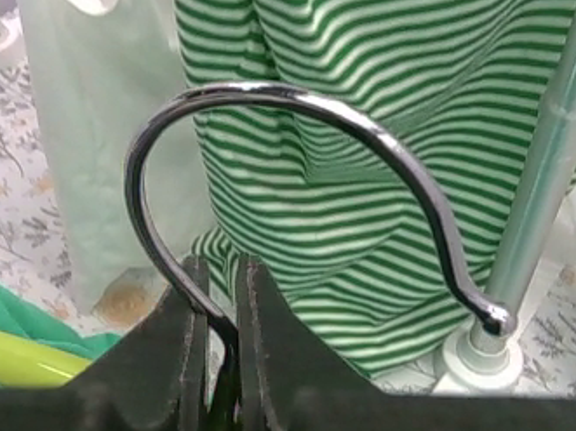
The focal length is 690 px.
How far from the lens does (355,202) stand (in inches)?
17.81

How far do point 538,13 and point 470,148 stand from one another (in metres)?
0.095

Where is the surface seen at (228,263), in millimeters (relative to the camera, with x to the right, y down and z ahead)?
(-47, 37, 535)

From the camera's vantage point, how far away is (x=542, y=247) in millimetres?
396

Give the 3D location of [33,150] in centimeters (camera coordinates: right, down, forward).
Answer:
(-24.8, -6.4, 64.7)

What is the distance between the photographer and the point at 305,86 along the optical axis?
0.331m

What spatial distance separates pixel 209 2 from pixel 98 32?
0.314 ft

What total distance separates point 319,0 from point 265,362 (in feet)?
0.758

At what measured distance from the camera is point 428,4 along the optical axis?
12.36 inches

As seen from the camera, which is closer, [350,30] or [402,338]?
[350,30]

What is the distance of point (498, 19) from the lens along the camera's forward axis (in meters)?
0.331

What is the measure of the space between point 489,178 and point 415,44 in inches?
4.53

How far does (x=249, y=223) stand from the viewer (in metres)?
0.415

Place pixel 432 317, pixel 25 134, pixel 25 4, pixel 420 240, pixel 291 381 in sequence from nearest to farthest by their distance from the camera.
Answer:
1. pixel 291 381
2. pixel 25 4
3. pixel 420 240
4. pixel 432 317
5. pixel 25 134

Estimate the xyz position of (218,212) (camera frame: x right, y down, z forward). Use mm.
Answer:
(-44, -2, 425)

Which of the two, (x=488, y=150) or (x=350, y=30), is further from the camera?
(x=488, y=150)

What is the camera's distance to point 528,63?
344 millimetres

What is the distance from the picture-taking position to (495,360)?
484mm

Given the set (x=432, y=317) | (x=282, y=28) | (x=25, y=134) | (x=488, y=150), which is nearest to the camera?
(x=282, y=28)

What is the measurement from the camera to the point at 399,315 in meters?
0.496

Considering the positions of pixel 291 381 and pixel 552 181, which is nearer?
pixel 291 381

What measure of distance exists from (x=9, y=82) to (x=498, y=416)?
75.6cm

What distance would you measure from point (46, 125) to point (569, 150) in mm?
296
